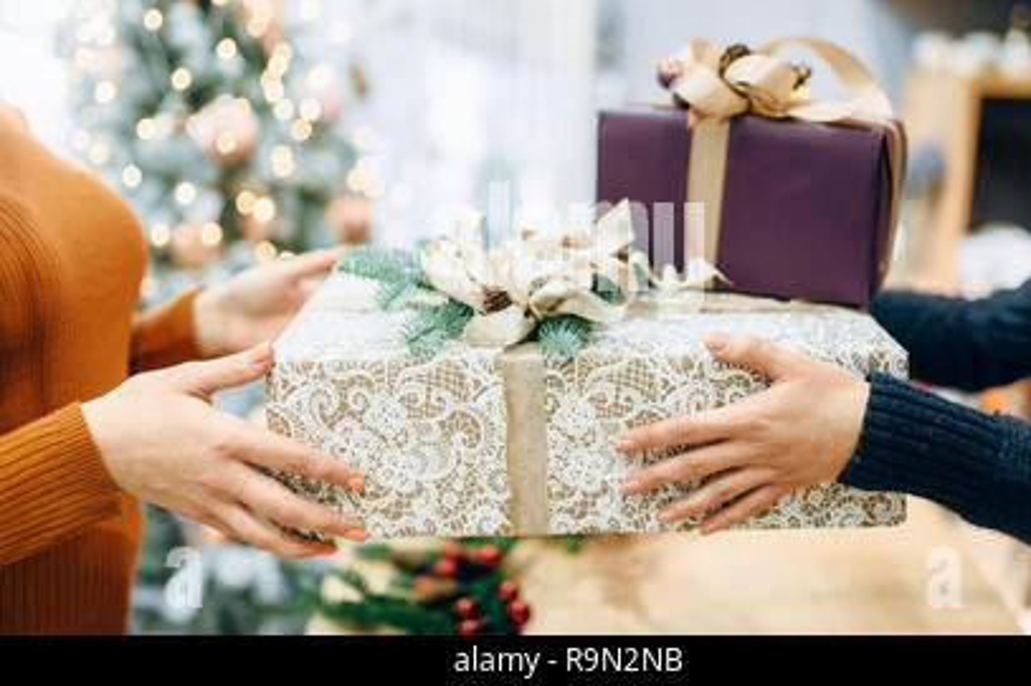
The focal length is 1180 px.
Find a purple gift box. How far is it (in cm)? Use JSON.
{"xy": [766, 201], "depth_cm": 71.6}
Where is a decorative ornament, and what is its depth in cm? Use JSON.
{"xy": [520, 284], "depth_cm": 65.9}
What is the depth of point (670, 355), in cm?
64.9
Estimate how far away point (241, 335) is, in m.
0.842
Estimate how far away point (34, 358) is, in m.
0.688
